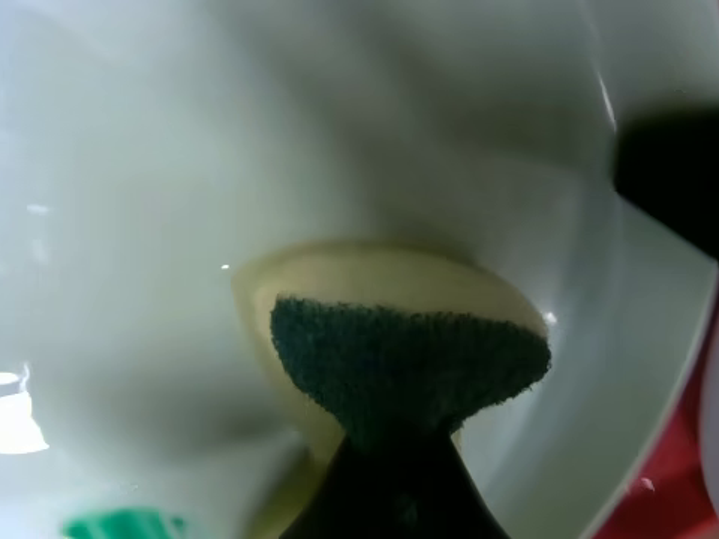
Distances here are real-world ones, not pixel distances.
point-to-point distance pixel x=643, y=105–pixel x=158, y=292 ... 3.8 inches.
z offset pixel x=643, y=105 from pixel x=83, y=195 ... 0.9 inches.
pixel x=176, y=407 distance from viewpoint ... 3.4 inches.
